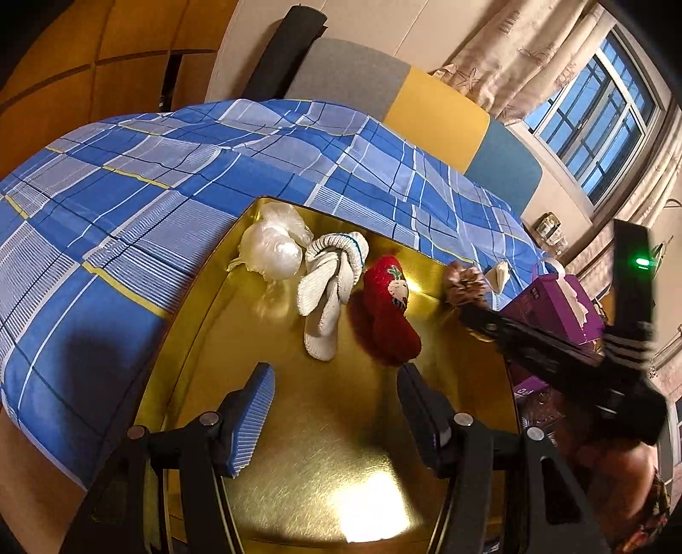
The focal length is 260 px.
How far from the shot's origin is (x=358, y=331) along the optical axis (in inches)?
9.43

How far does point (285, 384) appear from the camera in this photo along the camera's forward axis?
183 mm

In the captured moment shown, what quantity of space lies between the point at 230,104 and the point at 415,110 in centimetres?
64.7

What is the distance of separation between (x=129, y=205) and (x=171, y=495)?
0.303 meters

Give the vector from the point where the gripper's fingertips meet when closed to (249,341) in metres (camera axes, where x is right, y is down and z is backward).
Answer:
(-0.065, -0.002, -0.062)

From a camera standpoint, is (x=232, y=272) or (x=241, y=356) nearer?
(x=241, y=356)

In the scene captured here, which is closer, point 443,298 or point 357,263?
point 357,263

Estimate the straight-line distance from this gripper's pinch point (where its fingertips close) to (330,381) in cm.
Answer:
7.5

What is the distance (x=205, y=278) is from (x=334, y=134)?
56.7 cm

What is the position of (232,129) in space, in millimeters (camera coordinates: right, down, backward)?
(-222, -365, -452)

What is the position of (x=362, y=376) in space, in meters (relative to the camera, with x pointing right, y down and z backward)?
(0.023, 0.066, -0.212)

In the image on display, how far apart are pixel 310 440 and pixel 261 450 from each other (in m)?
0.035

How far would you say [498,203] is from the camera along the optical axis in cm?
78.7

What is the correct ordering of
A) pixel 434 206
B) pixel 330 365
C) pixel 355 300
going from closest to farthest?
pixel 330 365 < pixel 355 300 < pixel 434 206

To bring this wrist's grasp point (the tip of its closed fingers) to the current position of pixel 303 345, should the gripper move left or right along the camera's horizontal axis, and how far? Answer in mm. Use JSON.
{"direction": "left", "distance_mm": 25}

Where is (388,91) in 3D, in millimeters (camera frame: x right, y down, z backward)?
(195, -749, -720)

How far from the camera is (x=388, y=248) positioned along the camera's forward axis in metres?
0.277

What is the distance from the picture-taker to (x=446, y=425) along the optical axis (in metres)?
0.074

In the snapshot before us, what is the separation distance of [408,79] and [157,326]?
1.058 meters

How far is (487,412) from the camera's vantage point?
20.6 cm

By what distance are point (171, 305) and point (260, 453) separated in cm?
13.5

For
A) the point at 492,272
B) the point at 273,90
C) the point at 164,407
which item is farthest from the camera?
the point at 273,90

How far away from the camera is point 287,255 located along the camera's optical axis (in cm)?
20.0

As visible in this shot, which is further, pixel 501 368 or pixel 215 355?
pixel 501 368

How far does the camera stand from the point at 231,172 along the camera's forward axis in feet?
1.084

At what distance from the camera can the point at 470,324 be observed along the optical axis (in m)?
0.183

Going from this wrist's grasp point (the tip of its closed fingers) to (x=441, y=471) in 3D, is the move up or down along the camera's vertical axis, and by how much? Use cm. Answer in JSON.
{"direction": "down", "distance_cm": 1.8}
